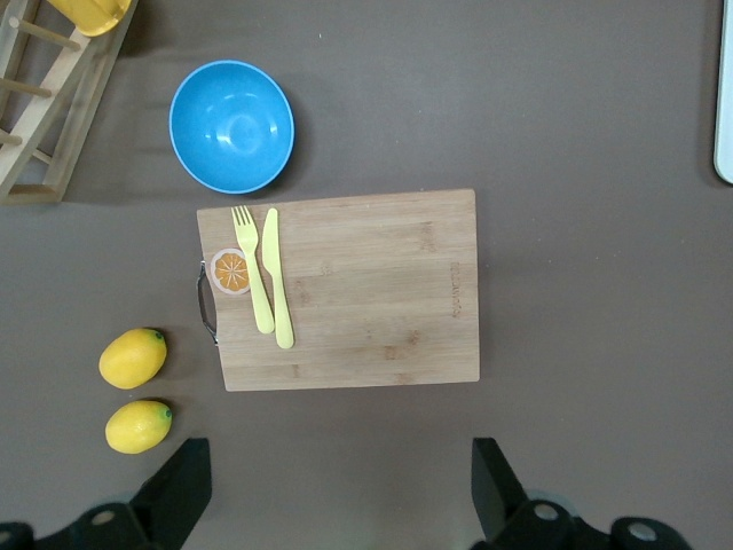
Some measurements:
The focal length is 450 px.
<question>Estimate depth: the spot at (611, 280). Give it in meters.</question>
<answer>approx. 0.531 m</answer>
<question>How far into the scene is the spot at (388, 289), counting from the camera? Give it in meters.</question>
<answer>approx. 0.537 m</answer>
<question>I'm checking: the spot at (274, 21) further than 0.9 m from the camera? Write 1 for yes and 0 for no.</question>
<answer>0</answer>
